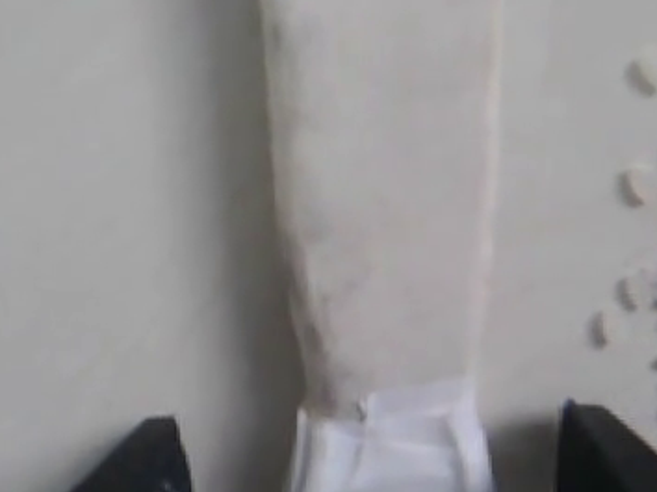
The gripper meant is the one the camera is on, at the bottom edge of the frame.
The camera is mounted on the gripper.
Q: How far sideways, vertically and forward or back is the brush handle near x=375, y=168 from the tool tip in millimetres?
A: 0 mm to the left / 44 mm up / 4 mm back
